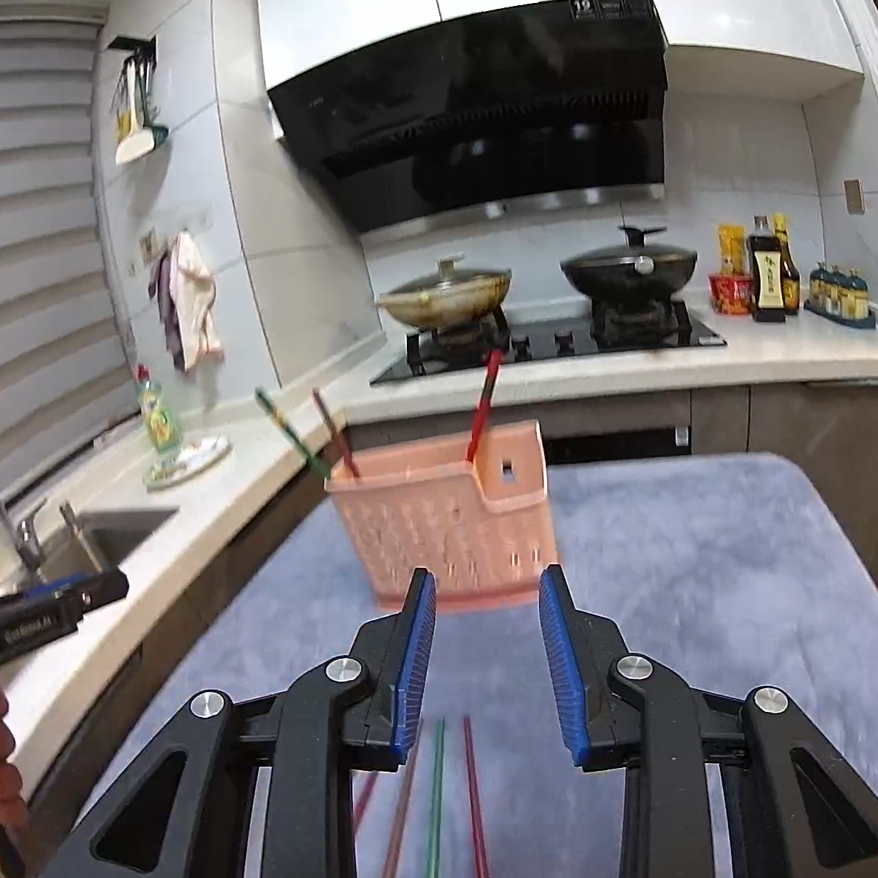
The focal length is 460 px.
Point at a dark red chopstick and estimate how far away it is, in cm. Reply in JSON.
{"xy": [473, 785], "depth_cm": 25.4}
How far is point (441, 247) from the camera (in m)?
1.253
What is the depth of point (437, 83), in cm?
73.0
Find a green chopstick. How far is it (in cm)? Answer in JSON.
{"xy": [317, 464], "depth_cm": 37.4}
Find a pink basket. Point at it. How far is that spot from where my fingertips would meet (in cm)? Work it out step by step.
Where the fingertips would meet: pixel (490, 595), depth ~ 12.9 cm
Pink basket: pixel (477, 525), depth ~ 37.3 cm
Forward = object depth - fingertip depth = 37.3 - 12.9 = 24.4 cm
Right of the fingertips ~ -0.9 cm
Down from the fingertips ~ 0.9 cm
Distance = sqrt(forward**2 + right**2 + down**2) = sqrt(24.4**2 + (-0.9)**2 + 0.9**2) = 24.4 cm
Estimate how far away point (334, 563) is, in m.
0.527
